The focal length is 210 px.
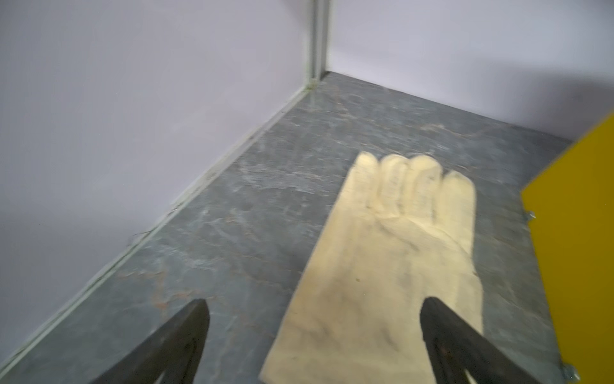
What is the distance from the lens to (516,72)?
31.5 centimetres

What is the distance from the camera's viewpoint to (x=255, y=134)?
0.316 meters

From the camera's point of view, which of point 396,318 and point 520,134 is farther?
point 520,134

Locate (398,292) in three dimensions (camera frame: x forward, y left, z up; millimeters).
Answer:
(176, -71, -78)

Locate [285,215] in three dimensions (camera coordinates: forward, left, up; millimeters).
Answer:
(229, 27, -26)

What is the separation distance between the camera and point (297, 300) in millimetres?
174

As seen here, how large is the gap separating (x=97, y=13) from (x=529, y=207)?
416 millimetres

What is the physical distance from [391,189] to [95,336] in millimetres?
281

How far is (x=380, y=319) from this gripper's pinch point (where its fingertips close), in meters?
0.098

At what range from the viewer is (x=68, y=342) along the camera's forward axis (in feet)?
0.534

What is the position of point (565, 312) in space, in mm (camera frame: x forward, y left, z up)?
(163, -193, -87)

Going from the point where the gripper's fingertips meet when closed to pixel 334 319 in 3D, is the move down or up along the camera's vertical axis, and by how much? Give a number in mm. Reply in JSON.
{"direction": "down", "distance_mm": 43}

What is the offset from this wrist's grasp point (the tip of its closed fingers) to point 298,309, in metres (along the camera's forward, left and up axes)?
(0.076, 0.009, -0.038)

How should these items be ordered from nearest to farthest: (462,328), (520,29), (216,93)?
(462,328) < (216,93) < (520,29)

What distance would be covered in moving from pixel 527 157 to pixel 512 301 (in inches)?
7.91

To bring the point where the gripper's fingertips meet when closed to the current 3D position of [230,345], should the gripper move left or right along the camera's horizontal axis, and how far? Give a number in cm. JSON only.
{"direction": "left", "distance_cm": 5.9}

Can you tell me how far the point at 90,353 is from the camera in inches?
6.24

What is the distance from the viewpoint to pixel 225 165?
0.278 m

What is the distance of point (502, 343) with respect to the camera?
0.530 feet

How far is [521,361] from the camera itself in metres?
0.155

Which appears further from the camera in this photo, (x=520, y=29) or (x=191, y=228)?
(x=520, y=29)

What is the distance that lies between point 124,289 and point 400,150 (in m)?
0.325

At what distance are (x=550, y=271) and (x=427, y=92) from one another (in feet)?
0.980

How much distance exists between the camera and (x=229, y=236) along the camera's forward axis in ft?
0.706

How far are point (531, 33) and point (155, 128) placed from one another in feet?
1.563

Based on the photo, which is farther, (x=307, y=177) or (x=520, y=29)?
(x=520, y=29)

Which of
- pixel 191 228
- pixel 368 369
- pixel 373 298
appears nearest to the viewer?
pixel 368 369
